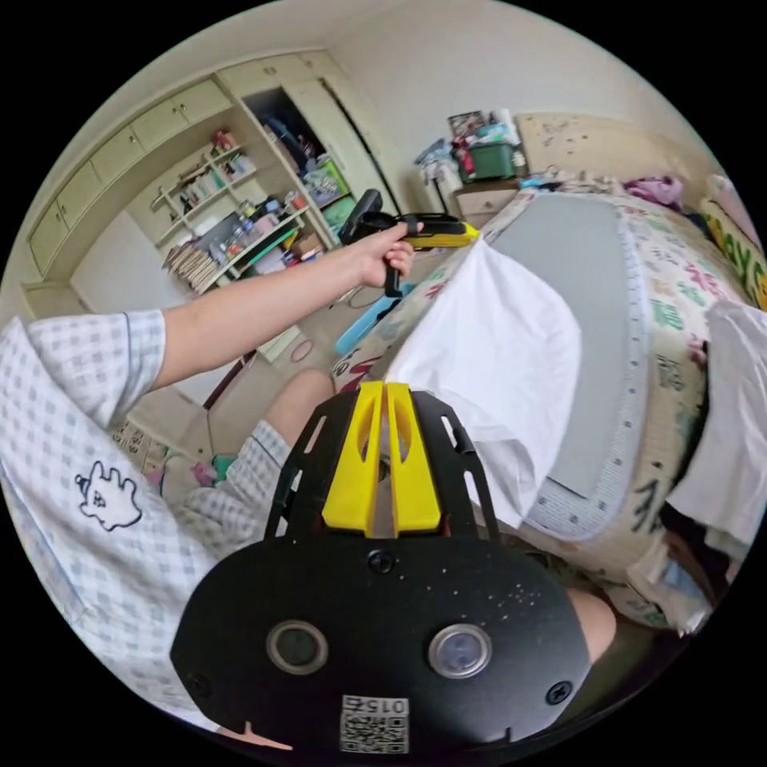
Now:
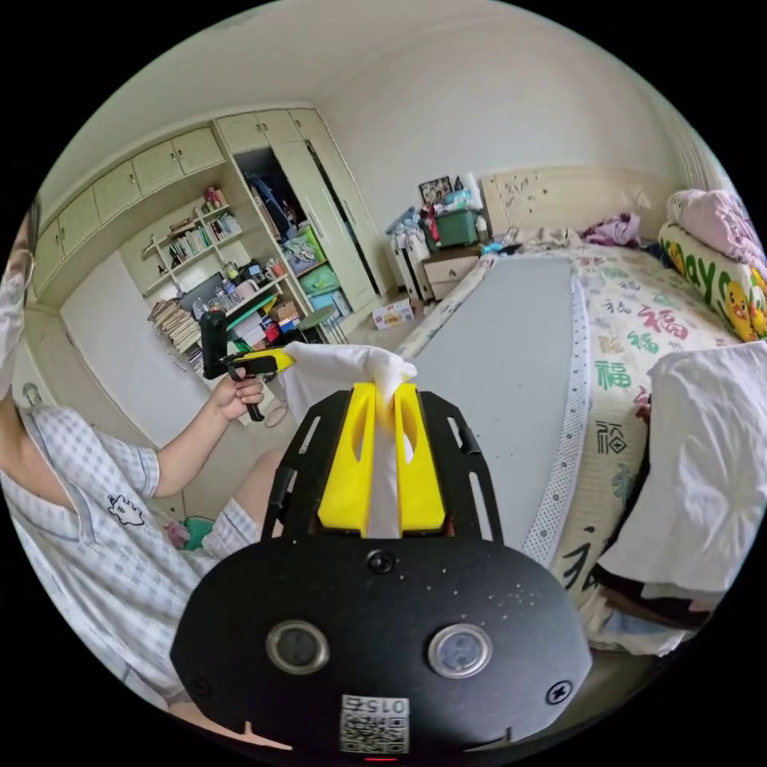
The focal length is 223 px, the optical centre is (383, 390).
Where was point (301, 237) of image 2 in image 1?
[321, 170]
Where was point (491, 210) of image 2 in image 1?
[529, 147]
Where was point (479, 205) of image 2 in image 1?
[516, 141]
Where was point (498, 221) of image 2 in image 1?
[536, 158]
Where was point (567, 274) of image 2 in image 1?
[613, 217]
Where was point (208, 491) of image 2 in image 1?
[233, 433]
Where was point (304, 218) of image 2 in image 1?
[323, 151]
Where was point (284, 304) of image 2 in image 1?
[305, 237]
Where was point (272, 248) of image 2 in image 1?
[291, 183]
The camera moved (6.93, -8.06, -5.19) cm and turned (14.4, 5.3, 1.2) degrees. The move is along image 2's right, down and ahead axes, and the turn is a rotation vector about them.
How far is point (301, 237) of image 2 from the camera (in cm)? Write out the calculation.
Same point in image 1: (321, 170)
Lens distortion: too large to triangulate
Depth by eye ≈ 207.8 cm
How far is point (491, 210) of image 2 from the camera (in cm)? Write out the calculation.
Same point in image 1: (529, 147)
Lens distortion: too large to triangulate
Depth by eye ≈ 159.5 cm
